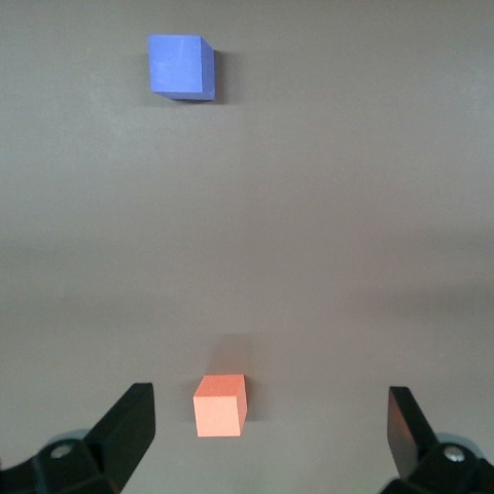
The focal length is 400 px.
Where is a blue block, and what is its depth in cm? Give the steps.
Position in the image: (180, 57)
Opposite edges: (149, 66), (213, 66)
Size in pixels = 213 − 149 = 64 px
Real size ≈ 7.3 cm
Distance from the camera = focal length × real size ÷ size in pixels = 400 × 7.3 ÷ 64 = 45.6 cm
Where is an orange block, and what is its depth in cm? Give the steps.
Position in the image: (219, 398)
Opposite edges: (219, 374), (221, 435)
Size in pixels = √((221 − 219)² + (435 − 374)²) = 61 px
Real size ≈ 8.3 cm
Distance from the camera = focal length × real size ÷ size in pixels = 400 × 8.3 ÷ 61 = 54.4 cm
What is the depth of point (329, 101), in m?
0.509
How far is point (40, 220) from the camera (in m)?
0.552
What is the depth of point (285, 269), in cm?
56.0
